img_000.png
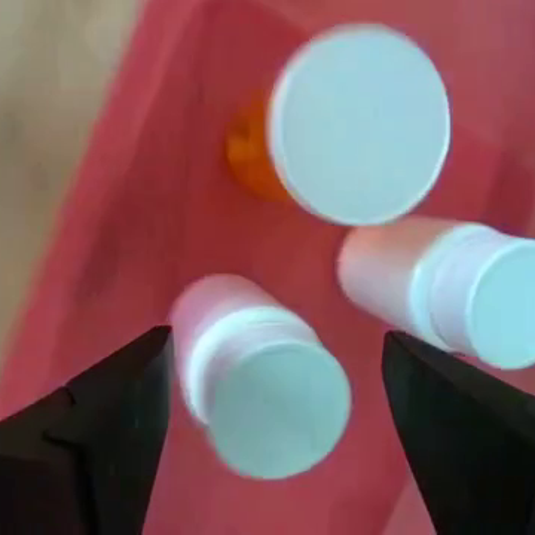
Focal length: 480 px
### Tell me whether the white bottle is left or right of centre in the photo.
Right

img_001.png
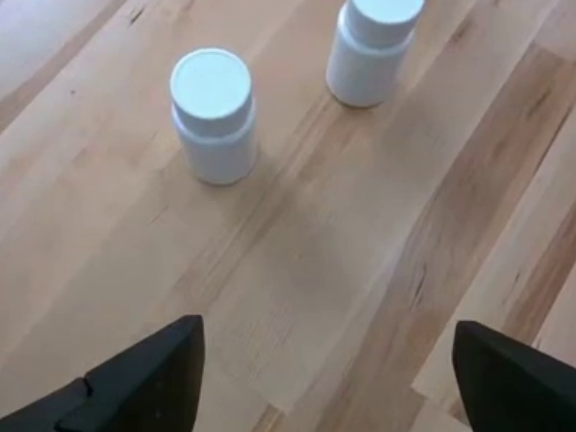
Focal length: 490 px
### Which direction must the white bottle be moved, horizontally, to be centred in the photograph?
Left

